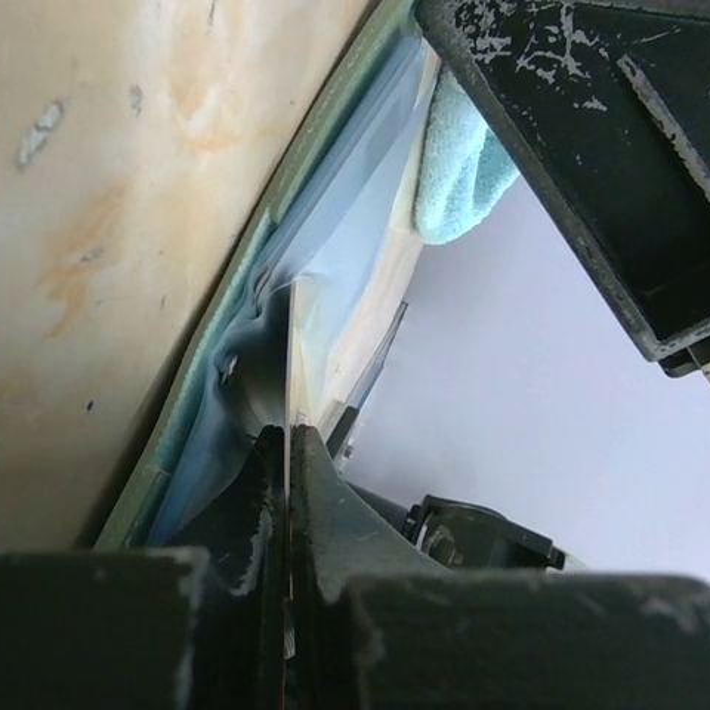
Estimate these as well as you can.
What forward distance along the tool axis separates the fingertips from the light blue towel located at [463, 132]? 15.0cm
Is it a move to the right to line the TCP up with the light blue towel located at [463, 132]? yep
